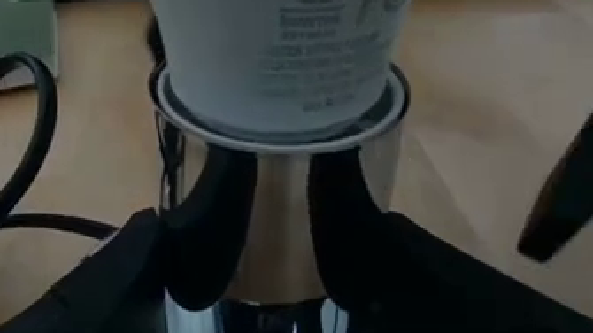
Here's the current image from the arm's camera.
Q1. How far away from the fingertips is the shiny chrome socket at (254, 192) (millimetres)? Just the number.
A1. 24

